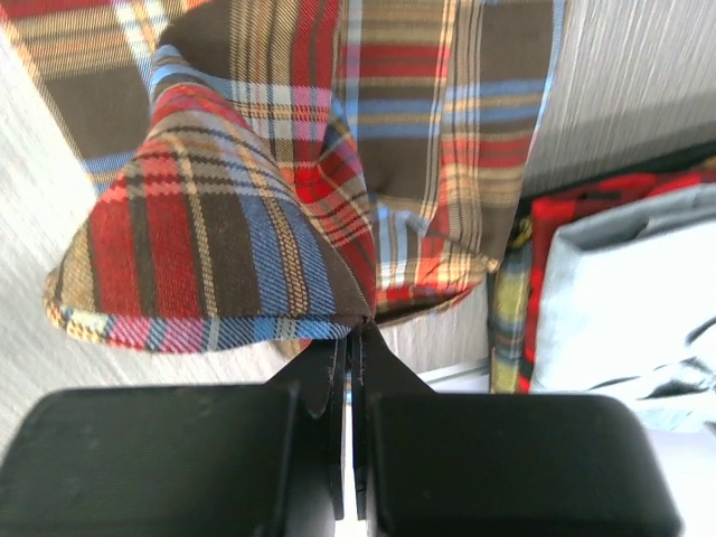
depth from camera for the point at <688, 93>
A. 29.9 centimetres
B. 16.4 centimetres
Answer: A
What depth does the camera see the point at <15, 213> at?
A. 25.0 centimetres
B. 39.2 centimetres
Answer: A
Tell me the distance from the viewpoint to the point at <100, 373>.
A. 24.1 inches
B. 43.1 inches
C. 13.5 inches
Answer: C
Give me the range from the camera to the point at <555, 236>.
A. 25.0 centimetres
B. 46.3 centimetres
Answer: A
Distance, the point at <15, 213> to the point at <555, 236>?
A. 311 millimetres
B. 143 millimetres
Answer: A
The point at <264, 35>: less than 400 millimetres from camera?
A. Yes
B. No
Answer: A
